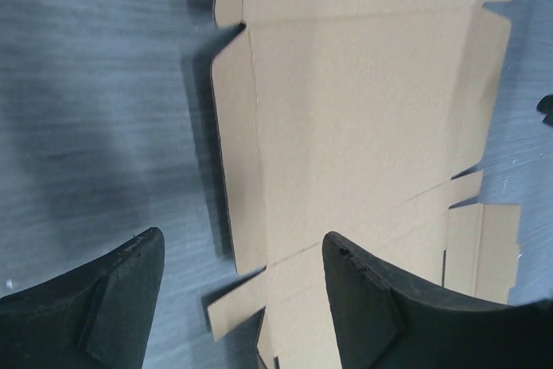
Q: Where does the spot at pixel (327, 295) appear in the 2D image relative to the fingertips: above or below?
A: below
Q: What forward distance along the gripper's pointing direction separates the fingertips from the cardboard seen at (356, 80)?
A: 9.8 cm
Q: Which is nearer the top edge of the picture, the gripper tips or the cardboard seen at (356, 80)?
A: the cardboard seen at (356, 80)
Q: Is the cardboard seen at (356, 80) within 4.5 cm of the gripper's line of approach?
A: no
